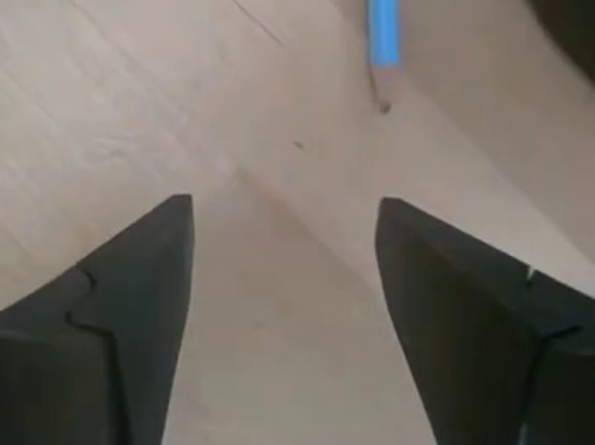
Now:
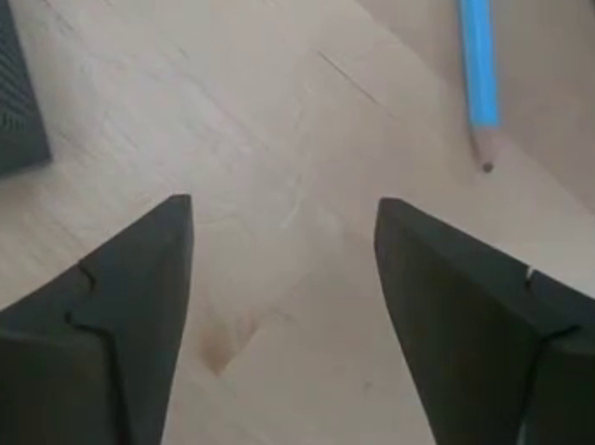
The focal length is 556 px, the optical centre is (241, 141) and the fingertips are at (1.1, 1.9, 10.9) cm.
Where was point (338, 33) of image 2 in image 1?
out of view
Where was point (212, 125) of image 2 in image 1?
[99, 57]
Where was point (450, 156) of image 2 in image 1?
[349, 96]
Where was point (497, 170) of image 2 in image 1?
[394, 111]
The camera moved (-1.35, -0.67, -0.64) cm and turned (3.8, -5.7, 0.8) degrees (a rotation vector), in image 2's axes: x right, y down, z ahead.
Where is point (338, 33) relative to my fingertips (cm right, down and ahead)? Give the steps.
In image 1: out of view, so can't triangulate
Depth ≈ 15.3 cm
Right of the camera = (x - centre x) * depth / focal length = (338 - 241) * 15.3 / 556 = 2.7 cm
Down from the camera = (y - centre y) * depth / focal length = (33 - 141) * 15.3 / 556 = -3.0 cm
Offset = (right, down, depth) - fingertips = (2.7, -3.0, 15.3) - (1.1, 1.9, 10.9) = (1.6, -4.9, 4.4) cm
Is that point where the fingertips would close? no
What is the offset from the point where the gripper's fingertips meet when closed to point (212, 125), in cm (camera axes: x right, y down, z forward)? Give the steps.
In image 1: (99, 57)
Lens distortion: small
Corrected for the turn = (99, 57) rotated by (-3.8, 5.7, -0.8) degrees = (157, 97)
Parallax in x = 157 - 212 = -55 px
Pixels from centre = 157 - 241 = -84 px
Depth = (focal length * move right - pixels from centre * move ahead) / parallax = (556 * (-1.35) - (-84) * (-0.64)) / (-55) = (-750.6 - 53.76) / (-55) = -804.36 / (-55) = 14.6 cm
Right of the camera = (x - centre x) * depth / focal length = (212 - 241) * 14.6 / 556 = -0.8 cm
Down from the camera = (y - centre y) * depth / focal length = (125 - 141) * 14.6 / 556 = -0.4 cm
Offset = (right, down, depth) - fingertips = (-0.8, -0.4, 14.6) - (1.1, 1.9, 10.9) = (-1.9, -2.3, 3.7) cm
Is that point where the fingertips would close? no
